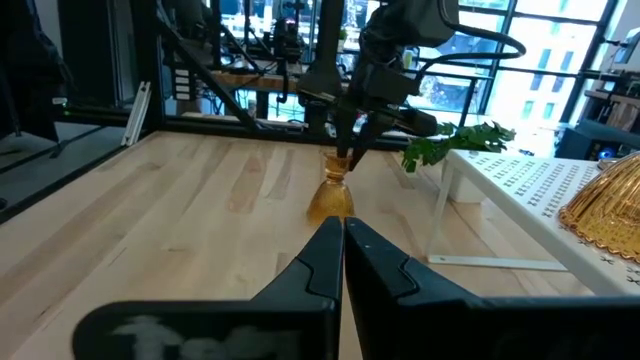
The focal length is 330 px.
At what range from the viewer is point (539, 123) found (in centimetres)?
365.9

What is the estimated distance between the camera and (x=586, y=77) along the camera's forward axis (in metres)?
3.461

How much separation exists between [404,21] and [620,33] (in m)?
4.295

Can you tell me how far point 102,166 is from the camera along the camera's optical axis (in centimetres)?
54.4

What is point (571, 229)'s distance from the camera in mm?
203

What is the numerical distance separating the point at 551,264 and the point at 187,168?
1.857 feet

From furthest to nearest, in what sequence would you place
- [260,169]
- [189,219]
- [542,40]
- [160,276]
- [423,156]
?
[542,40], [260,169], [423,156], [189,219], [160,276]

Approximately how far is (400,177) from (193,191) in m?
0.374

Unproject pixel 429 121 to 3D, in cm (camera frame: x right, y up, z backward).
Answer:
(14.3, 7.5, -42.3)

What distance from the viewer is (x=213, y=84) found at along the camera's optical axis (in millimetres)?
708

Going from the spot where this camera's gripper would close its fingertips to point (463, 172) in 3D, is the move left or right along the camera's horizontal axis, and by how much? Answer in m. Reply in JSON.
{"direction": "right", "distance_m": 0.129}

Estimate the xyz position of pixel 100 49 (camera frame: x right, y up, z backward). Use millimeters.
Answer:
(-2018, 1196, -2983)

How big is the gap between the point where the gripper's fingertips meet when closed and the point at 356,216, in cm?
36.8

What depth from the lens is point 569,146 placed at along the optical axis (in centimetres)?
319.9

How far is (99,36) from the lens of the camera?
294.3cm

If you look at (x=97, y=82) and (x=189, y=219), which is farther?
(x=97, y=82)

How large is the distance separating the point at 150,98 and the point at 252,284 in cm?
57.2

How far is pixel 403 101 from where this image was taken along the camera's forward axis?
38.6cm

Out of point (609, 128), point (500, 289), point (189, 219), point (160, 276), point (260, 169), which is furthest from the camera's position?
point (609, 128)

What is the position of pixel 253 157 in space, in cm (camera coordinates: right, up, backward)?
(-13.0, 4.3, -65.2)

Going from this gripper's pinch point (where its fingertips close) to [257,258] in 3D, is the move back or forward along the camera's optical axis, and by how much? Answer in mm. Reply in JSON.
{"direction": "forward", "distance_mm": 257}

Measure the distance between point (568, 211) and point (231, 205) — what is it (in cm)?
38.8

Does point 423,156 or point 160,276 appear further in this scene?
point 423,156

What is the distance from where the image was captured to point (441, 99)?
3.543 meters

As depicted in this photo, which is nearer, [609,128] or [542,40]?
[609,128]

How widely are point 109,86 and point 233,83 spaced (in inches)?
85.56

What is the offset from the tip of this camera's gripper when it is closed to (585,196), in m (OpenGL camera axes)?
(0.161, 0.007, -0.099)
